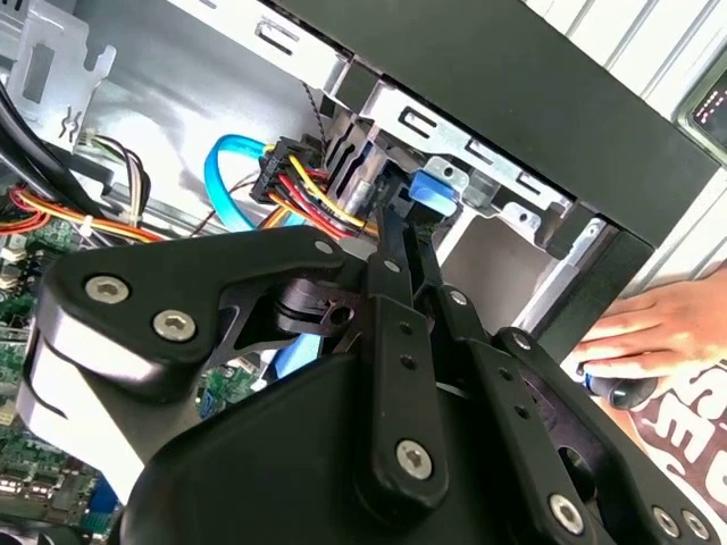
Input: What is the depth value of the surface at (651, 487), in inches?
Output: 3.2
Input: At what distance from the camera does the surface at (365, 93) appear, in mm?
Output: 132
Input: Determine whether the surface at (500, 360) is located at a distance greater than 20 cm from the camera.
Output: nope
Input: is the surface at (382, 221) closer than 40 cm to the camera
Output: yep
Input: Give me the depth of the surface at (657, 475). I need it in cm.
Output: 8.6
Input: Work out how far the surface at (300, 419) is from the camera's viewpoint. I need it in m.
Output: 0.071
